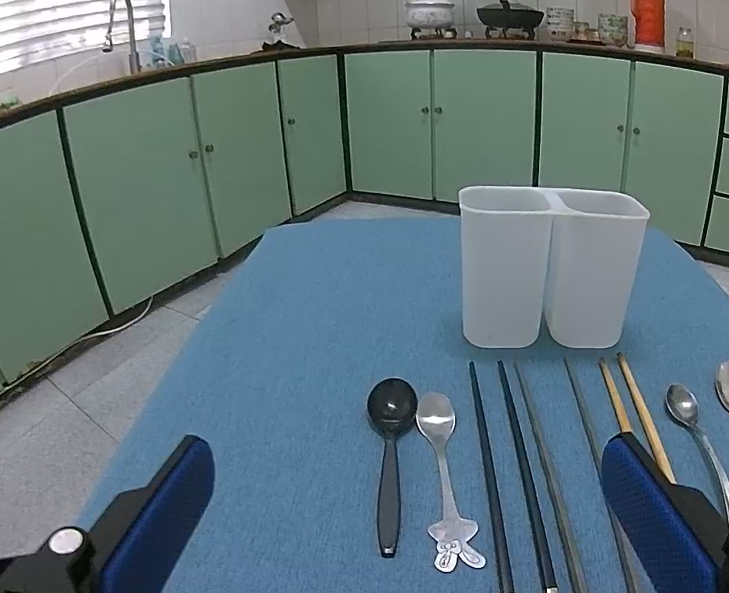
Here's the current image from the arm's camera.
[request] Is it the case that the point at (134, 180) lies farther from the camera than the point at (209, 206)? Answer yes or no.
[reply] no
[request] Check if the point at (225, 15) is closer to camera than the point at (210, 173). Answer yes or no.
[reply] no
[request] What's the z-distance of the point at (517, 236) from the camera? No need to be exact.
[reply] 0.3 m
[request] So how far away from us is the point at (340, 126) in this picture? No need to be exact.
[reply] 2.2 m
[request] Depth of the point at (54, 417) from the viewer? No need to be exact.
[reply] 1.1 m
